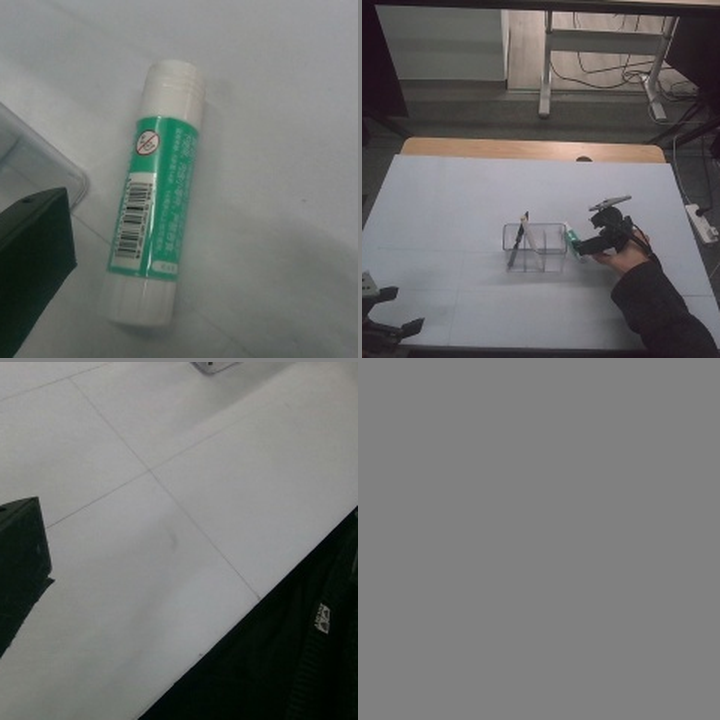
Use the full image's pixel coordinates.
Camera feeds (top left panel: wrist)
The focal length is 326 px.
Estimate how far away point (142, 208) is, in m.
0.110
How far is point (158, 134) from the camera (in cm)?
11.8
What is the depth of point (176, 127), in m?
0.120
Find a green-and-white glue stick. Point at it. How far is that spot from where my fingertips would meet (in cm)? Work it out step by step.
Where the fingertips would meet: pixel (227, 197), depth: about 11.2 cm
Green-and-white glue stick: pixel (155, 196), depth: about 11.1 cm
Forward = object depth - fingertip depth = 11.1 - 11.2 = -0.1 cm
Right of the fingertips: about -2.5 cm
Down from the fingertips: about 0.0 cm
Straight-line distance = sqrt(forward^2 + right^2 + down^2) = sqrt((-0.1)^2 + (-2.5)^2 + 0.0^2) = 2.5 cm
